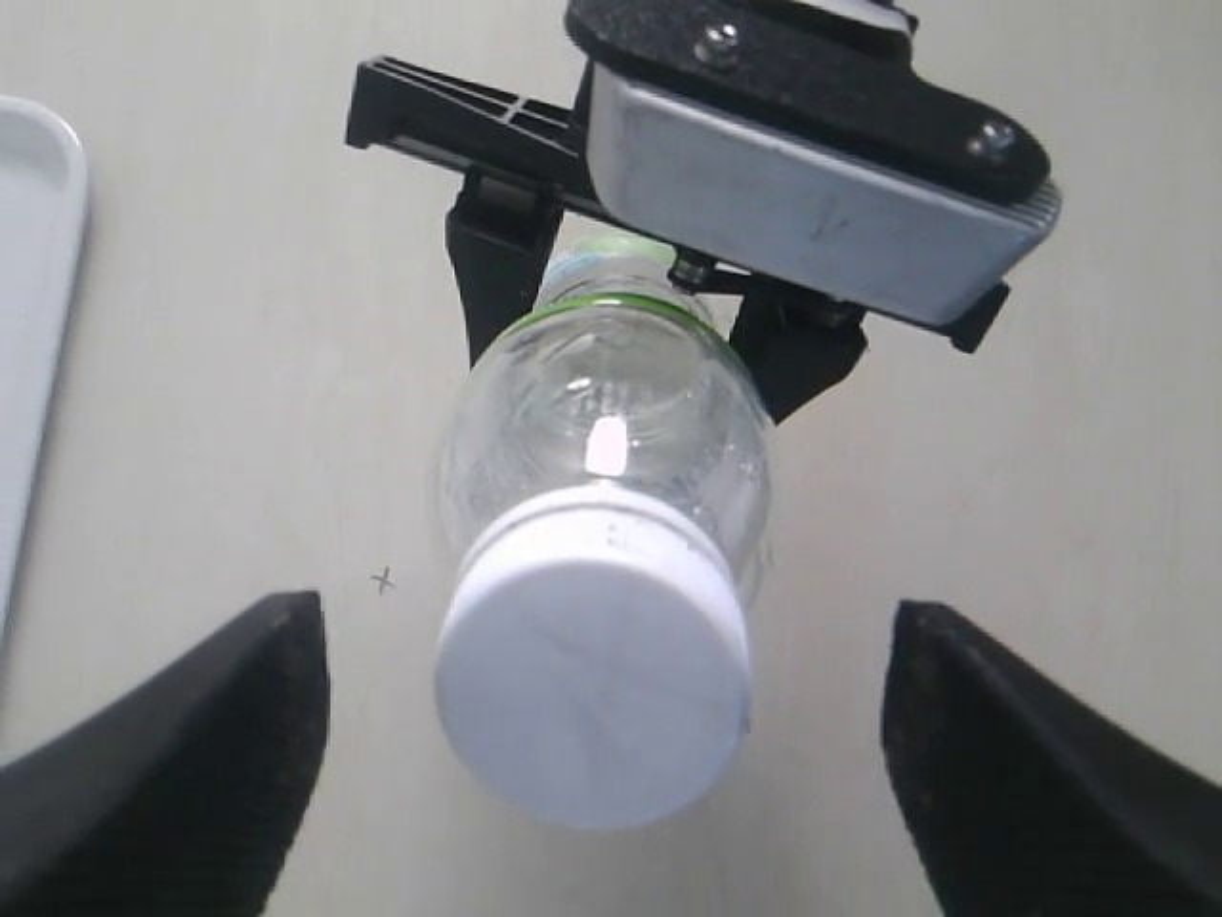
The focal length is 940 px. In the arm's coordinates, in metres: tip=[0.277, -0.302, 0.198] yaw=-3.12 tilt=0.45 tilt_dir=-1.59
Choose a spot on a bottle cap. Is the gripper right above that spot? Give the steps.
Bottle cap: pixel (596, 660)
Where the gripper would land: (620, 664)
Error right in the image ≈ -0.003 m
Error up in the image ≈ 0.001 m
Image right, in the arm's axes = (cos(yaw), sin(yaw)) = (cos(-3.12), sin(-3.12)) = (-1.000, -0.022)
Image up, in the arm's axes = (-sin(yaw), cos(yaw)) = (0.022, -1.000)
Move = error right · image right + error up · image up = -0.003 · (-1.000, -0.022) + 0.001 · (0.022, -1.000) = (0.003, -0.001) m
Goal = tip + move = (0.277, -0.302) + (0.003, -0.001) = (0.280, -0.303) m
Length of the move = √(0.003² + (-0.001)²) = 0.003 m
Lined up (within 0.02 m)? 0.003 < 0.02, so yes
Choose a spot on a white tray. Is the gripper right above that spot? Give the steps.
White tray: pixel (44, 180)
Where the gripper would land: (620, 664)
Error right in the image ≈ -0.203 m
Error up in the image ≈ 0.137 m
Image right, in the arm's axes = (cos(yaw), sin(yaw)) = (cos(-3.12), sin(-3.12)) = (-1.000, -0.022)
Image up, in the arm's axes = (-sin(yaw), cos(yaw)) = (0.022, -1.000)
Move = error right · image right + error up · image up = -0.203 · (-1.000, -0.022) + 0.137 · (0.022, -1.000) = (0.206, -0.133) m
Goal = tip + move = (0.277, -0.302) + (0.206, -0.133) = (0.483, -0.435) m
Length of the move = √(0.206² + (-0.133)²) = 0.245 m
Lined up (within 0.02 m)? 0.245 ≥ 0.02, so no
